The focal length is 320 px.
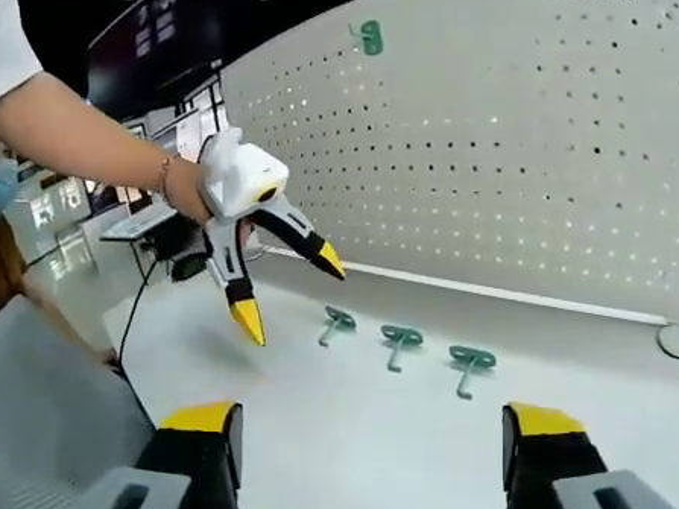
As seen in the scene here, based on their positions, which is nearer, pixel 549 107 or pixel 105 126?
pixel 549 107

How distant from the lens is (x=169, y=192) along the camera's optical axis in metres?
0.32

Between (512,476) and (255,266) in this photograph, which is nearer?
(512,476)

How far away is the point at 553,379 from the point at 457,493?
0.13 meters

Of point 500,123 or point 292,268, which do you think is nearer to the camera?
point 500,123

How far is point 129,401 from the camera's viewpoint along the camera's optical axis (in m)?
0.29

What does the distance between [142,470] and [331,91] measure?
0.42 m

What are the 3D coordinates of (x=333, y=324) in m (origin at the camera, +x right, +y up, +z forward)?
(-0.007, -0.081, 0.365)

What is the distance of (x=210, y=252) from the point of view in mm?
306

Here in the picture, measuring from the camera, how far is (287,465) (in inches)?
8.12

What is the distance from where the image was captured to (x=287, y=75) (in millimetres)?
416

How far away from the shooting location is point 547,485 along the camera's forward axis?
48 millimetres

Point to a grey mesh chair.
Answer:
(29, 417)

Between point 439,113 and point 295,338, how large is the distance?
29.7 centimetres

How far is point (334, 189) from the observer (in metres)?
0.45

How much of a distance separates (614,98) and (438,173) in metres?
0.21

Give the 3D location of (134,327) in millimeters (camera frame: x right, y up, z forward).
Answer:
(-347, -120, 450)

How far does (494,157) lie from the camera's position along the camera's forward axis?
0.942ft
